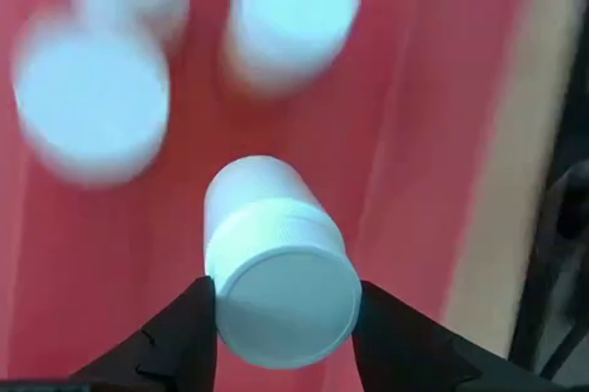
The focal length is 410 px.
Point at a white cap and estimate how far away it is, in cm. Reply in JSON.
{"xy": [91, 75], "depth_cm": 12.8}
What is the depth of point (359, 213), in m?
0.225
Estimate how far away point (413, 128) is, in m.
0.221
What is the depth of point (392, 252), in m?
0.232
